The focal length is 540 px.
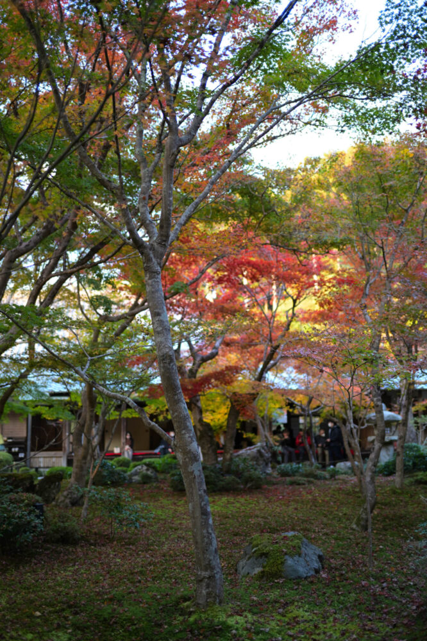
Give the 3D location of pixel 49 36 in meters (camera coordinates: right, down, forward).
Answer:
(-1.52, -2.62, 4.98)

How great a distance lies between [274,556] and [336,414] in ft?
36.0

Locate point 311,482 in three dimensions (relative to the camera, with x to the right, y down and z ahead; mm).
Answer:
(2709, 4474, 14844)

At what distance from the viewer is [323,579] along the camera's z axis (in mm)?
6469

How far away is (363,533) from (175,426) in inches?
195

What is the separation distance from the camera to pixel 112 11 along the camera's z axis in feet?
15.9

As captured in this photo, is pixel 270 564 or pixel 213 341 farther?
pixel 213 341

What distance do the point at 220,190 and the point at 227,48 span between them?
12.2 feet

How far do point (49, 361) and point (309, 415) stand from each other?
1035 centimetres

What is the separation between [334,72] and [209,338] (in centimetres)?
617

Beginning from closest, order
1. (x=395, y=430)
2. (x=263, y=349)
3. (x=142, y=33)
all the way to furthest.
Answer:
(x=142, y=33), (x=263, y=349), (x=395, y=430)

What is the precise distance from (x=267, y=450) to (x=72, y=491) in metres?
7.07

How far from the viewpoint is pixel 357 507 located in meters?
10.7

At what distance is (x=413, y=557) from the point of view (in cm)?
655

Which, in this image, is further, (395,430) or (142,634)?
(395,430)

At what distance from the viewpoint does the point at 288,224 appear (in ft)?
40.6

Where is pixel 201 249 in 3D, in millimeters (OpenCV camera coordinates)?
(-234, -1412, 10648)

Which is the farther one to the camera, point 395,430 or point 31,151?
point 395,430

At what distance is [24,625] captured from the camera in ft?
17.0

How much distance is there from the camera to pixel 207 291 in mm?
17734

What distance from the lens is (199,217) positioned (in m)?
10.8

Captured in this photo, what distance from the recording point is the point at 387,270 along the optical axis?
32.1ft

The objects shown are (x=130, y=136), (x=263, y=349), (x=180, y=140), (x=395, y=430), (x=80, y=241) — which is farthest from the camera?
(x=395, y=430)
